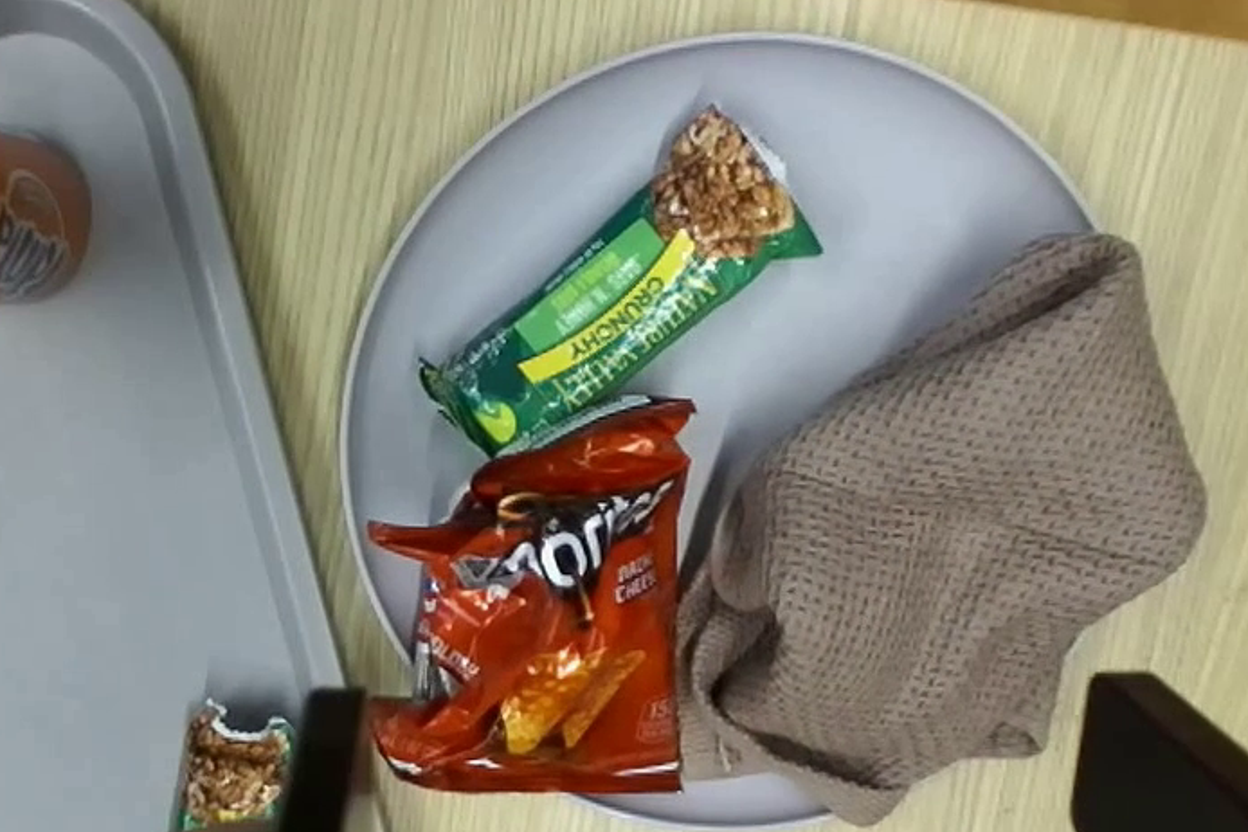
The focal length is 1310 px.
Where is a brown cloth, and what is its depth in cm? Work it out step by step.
Position in the image: (975, 506)
Opposite edges: (692, 777), (1164, 382)
Span in the image = √((1164 - 692)² + (777 - 382)²) = 615 px
True span ≈ 19.7 cm
Distance = focal length · true span / span in the image = 1310 · 19.7 / 615 = 42.0 cm
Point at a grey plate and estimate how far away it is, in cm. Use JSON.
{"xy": [926, 188], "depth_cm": 42.5}
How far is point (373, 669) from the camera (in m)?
0.471
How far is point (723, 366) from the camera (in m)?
0.440
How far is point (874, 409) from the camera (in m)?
0.392
